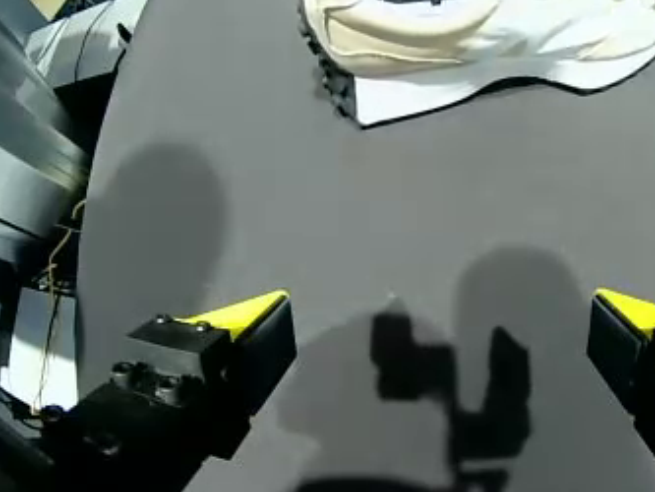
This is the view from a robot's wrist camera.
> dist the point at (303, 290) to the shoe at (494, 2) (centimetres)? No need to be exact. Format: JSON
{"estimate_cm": 19}
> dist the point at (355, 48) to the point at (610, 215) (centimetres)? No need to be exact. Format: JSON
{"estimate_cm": 18}
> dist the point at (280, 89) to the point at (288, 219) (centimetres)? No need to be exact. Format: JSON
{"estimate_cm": 10}
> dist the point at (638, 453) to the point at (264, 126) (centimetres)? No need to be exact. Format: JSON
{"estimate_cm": 32}
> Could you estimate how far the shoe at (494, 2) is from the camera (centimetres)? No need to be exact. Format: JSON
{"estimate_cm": 17}
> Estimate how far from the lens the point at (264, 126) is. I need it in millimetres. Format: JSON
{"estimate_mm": 284}
